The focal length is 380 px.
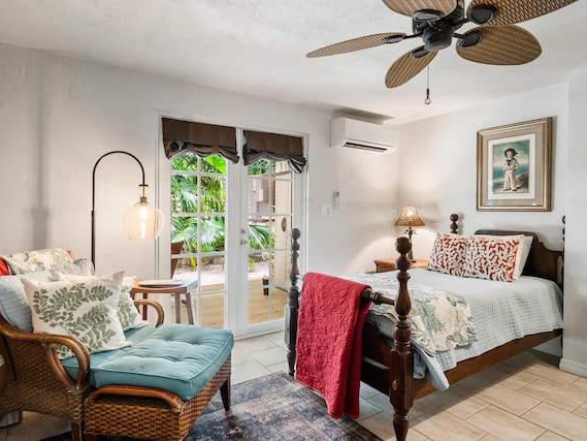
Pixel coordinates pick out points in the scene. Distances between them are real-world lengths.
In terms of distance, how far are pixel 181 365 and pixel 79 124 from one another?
6.68ft

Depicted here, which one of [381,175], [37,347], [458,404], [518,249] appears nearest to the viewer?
[37,347]

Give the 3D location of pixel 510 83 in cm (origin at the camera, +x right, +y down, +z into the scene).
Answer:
(184, -117, 318)

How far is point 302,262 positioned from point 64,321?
243cm

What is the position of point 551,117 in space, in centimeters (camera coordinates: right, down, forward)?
(226, -90, 326)

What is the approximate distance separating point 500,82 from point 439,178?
1.23 meters

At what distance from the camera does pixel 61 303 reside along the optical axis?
1.93m

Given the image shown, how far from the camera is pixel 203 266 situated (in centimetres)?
349

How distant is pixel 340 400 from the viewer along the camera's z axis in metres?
2.11

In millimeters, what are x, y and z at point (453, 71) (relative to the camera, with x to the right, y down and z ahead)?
(1244, -1155, 2914)

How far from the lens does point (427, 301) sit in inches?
88.0

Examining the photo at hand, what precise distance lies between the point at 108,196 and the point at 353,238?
2533 mm

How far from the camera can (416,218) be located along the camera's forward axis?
4.10 metres

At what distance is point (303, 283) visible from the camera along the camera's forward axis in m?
2.58

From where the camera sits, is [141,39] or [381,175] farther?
[381,175]

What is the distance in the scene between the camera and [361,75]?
9.96 ft

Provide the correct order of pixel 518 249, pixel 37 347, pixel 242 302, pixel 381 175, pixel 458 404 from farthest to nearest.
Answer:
pixel 381 175 > pixel 242 302 > pixel 518 249 > pixel 458 404 > pixel 37 347

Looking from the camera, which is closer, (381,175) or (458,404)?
(458,404)

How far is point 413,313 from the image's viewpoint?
2.07 meters

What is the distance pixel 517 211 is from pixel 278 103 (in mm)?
2503

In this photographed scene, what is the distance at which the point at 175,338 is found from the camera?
87.0 inches

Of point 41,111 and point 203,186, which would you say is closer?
point 41,111

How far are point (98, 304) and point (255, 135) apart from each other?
7.02 ft
